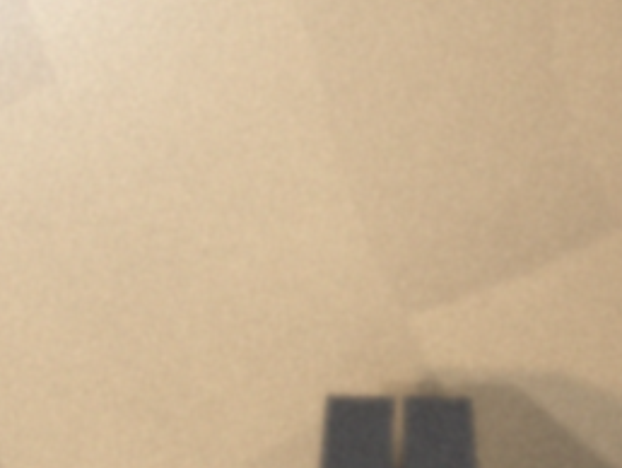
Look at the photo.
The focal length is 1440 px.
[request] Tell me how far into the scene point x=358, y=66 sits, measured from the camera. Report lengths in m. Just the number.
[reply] 0.12
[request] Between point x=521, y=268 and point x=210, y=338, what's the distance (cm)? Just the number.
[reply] 3
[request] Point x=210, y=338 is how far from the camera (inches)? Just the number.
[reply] 5
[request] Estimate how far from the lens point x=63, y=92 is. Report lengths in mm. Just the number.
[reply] 125
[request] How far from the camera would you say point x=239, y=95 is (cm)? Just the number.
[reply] 12
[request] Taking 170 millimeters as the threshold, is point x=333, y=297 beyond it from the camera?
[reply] No
